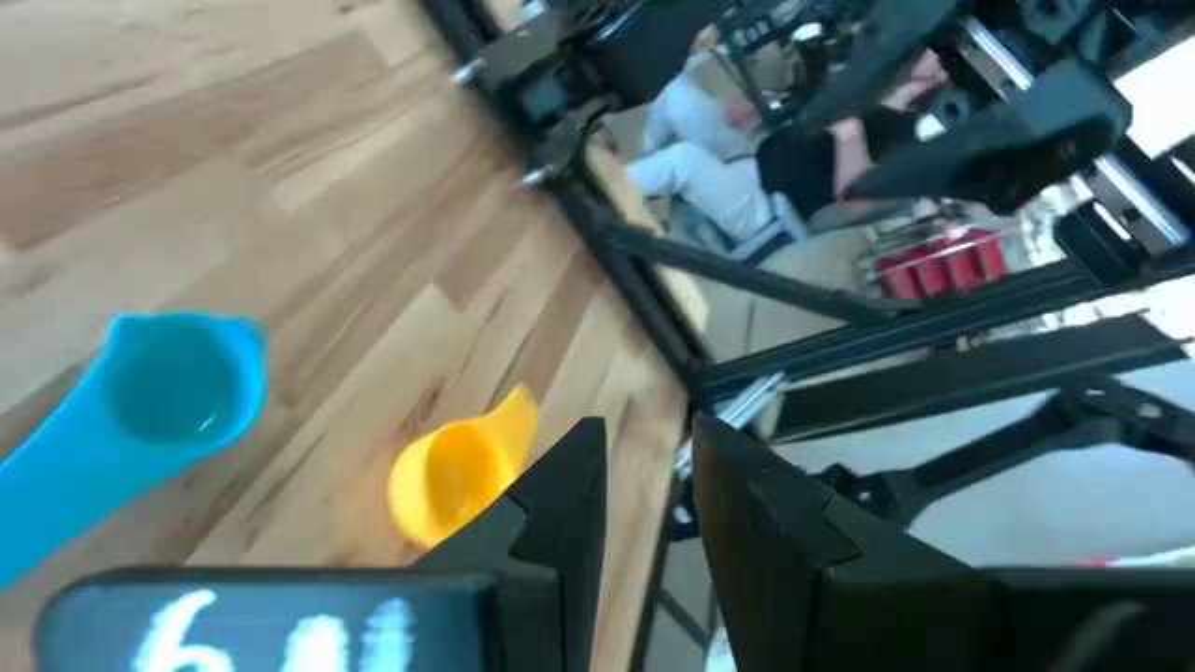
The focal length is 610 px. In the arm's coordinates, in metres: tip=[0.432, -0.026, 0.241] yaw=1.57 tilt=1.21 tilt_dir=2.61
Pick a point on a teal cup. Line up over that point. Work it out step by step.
Teal cup: at (178, 381)
Going straight down, the gripper lands at: (112, 604)
Offset right in the image ≈ -0.017 m (measured in the arm's xy plane; from this camera angle, the point appears right of the landing spot)
Offset up in the image ≈ 0.084 m
Image right, in the arm's axes = (cos(yaw), sin(yaw)) = (cos(1.57), sin(1.57)) = (0.001, 1.000)
Image up, in the arm's axes = (-sin(yaw), cos(yaw)) = (-1.000, 0.001)
Move = offset right × image right + offset up × image up = -0.017 × (0.001, 1.000) + 0.084 × (-1.000, 0.001) = (-0.084, -0.017) m
Target = tip + move = (0.432, -0.026) + (-0.084, -0.017) = (0.348, -0.043) m
Distance to move = √((-0.084)² + (-0.017)²) = 0.086 m
Already lined up (within 0.02 m)? 0.086 ≥ 0.02, so no
